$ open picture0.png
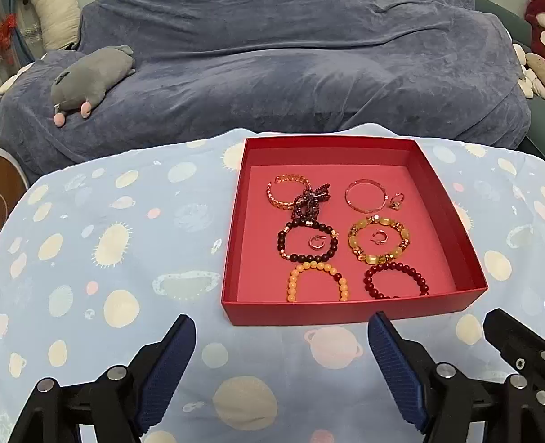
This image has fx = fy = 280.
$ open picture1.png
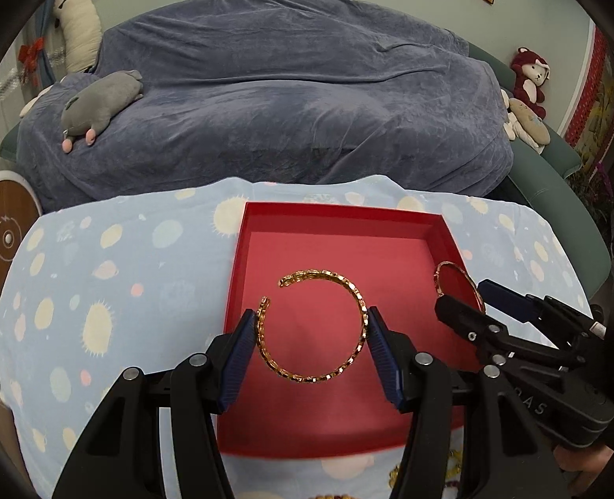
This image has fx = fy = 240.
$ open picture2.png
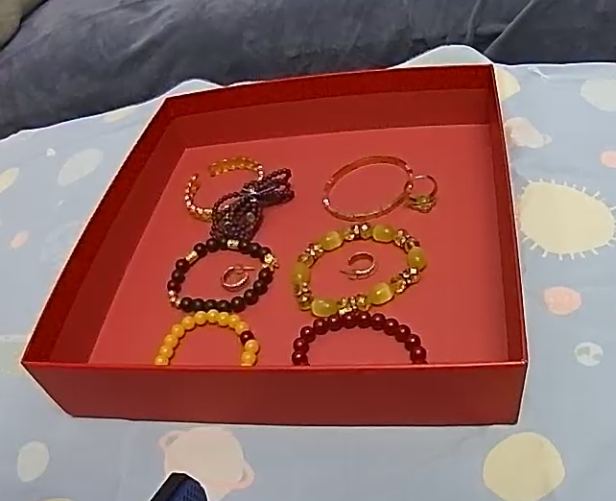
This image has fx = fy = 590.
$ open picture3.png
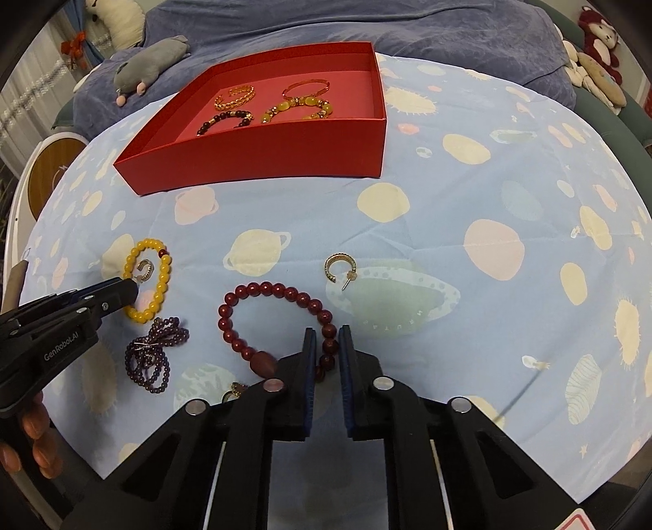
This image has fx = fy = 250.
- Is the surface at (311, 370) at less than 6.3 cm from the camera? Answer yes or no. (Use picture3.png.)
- no
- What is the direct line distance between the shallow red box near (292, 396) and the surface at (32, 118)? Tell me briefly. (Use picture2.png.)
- They're about 95 cm apart.
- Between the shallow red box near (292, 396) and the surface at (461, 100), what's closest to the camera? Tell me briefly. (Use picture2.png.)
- The nearer one is the shallow red box near (292, 396).
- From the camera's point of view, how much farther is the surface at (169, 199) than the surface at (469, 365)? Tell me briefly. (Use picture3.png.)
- by 8 cm
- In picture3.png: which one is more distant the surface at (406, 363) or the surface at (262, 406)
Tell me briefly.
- The surface at (406, 363) is deeper.
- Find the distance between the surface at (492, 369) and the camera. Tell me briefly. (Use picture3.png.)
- I'd say 11 cm.
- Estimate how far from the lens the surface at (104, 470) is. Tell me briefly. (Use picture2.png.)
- Somewhere near 28 cm.
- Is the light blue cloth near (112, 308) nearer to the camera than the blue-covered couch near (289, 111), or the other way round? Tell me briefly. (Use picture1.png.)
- the light blue cloth
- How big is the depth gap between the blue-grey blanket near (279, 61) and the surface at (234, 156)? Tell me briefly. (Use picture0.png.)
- Around 44 cm deeper.
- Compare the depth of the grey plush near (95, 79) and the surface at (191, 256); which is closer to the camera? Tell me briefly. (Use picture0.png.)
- The surface at (191, 256) is nearer.
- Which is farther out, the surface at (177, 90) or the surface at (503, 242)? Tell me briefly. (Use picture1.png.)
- Farther: the surface at (177, 90)
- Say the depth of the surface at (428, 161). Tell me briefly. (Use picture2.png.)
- Close to 39 cm.
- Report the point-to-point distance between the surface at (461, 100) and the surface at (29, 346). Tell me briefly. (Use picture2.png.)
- Somewhere around 31 cm.
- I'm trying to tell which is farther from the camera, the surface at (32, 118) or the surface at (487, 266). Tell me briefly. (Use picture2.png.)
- That would be the surface at (32, 118).
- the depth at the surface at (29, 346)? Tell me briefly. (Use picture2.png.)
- That's 28 cm.
